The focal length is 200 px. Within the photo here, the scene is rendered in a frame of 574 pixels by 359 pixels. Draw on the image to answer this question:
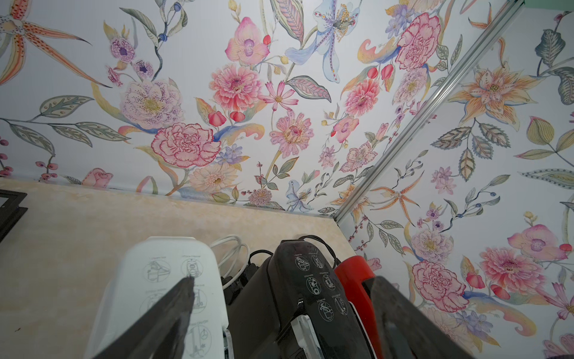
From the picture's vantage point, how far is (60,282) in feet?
1.059

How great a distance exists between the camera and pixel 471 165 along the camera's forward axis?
66.9 centimetres

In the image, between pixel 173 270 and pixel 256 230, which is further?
pixel 256 230

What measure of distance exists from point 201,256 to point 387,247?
32.17 inches

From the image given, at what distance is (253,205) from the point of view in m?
0.751

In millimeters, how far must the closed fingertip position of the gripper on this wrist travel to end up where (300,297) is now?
185

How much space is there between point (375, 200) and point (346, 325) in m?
0.734

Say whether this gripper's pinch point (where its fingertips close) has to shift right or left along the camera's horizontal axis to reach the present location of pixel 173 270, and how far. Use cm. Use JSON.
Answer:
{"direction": "left", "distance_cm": 10.9}

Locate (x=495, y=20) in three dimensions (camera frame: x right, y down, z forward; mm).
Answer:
(704, -480, 667)

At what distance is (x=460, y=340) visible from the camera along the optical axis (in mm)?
614

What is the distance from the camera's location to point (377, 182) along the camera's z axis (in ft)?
2.993

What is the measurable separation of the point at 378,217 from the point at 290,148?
0.515m

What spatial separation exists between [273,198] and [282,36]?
491mm

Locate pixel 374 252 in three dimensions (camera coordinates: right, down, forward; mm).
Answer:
(387, 313, 864)

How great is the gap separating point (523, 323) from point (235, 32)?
983 millimetres

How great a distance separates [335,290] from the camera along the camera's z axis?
0.938 ft

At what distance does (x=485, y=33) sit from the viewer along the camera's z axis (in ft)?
2.240

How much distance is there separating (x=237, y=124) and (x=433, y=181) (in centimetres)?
72.6

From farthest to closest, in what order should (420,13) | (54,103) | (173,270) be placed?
(420,13)
(54,103)
(173,270)

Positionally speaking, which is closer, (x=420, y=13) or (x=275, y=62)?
(x=275, y=62)

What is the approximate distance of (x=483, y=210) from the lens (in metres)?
0.625

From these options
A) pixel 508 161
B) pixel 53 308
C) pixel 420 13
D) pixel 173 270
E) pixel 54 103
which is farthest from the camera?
pixel 508 161

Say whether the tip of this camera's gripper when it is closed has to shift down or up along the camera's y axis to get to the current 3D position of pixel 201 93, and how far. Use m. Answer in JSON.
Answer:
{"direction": "up", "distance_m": 0.228}

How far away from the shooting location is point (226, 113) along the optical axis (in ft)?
1.683

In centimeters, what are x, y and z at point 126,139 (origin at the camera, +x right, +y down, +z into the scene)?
(-36.1, -7.7, 46.1)

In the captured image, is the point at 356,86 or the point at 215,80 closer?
the point at 215,80

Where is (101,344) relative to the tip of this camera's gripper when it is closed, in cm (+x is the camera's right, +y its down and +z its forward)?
(-12.8, 6.0, 4.5)
